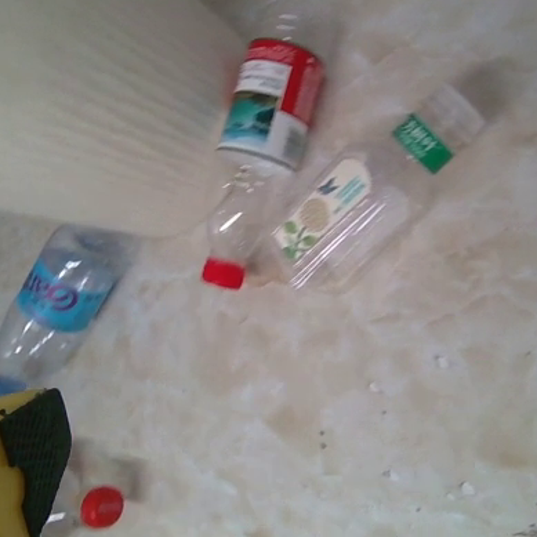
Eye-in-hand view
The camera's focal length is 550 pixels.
Q: Ignoring horizontal offset, is the red-labelled bottle @ (264, 115) down or up from the green-labelled bottle @ (355, 206) in the frame?
A: up
Q: From the camera's view, does the green-labelled bottle @ (355, 206) sit to the right or to the left of the red-labelled bottle @ (264, 115)?
A: right
Q: After the gripper moves 20 cm in its pointing direction, are the fingertips beyond the point level with the red-labelled bottle @ (264, 115)? Return a boolean.
A: false
